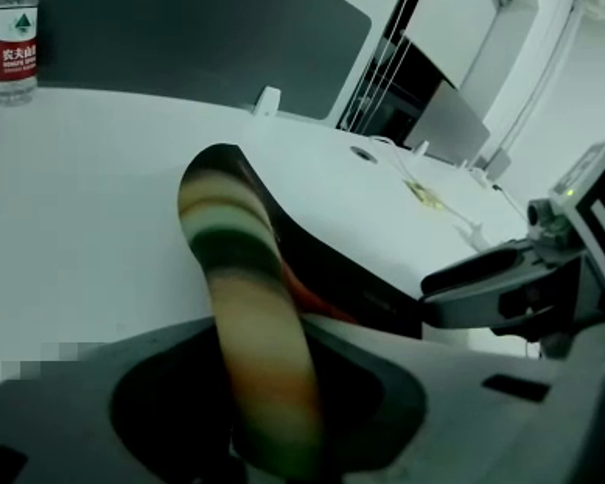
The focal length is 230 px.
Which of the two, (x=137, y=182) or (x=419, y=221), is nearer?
(x=137, y=182)

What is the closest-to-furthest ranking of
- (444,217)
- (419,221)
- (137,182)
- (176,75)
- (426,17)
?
(137,182)
(176,75)
(419,221)
(444,217)
(426,17)

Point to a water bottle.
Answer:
(16,13)

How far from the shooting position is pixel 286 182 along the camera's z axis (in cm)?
27.3

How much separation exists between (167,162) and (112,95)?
0.633 ft

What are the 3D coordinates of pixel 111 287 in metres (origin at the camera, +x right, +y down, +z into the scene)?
(-0.112, 0.032, 0.113)

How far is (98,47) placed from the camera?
0.170 meters

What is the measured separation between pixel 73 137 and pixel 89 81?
0.499ft

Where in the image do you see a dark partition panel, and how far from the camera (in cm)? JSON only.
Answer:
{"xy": [148, 13], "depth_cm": 17.1}

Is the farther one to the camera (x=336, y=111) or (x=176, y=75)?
(x=336, y=111)

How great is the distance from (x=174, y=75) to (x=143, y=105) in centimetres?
7.2

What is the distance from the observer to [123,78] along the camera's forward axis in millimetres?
225

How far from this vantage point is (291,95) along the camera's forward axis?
39.0cm

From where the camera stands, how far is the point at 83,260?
0.110m

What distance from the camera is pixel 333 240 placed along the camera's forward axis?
0.242 metres

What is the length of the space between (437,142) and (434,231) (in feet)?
2.052

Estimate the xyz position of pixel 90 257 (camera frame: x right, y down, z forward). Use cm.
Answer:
(-13.2, 1.6, 11.4)

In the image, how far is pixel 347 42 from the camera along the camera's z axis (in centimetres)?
34.5

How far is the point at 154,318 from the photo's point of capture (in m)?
0.118
